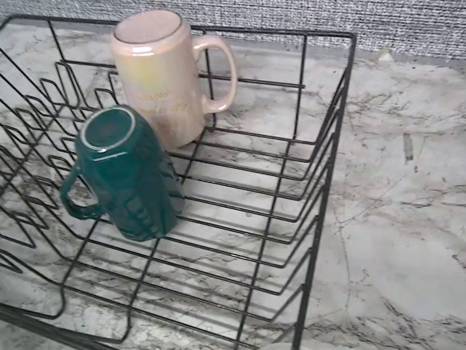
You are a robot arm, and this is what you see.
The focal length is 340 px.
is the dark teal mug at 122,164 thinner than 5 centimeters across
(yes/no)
no

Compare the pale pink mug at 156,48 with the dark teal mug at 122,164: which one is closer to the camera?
dark teal mug

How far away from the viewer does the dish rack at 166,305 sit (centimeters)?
35.6

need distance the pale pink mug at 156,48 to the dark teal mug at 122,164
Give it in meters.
0.123

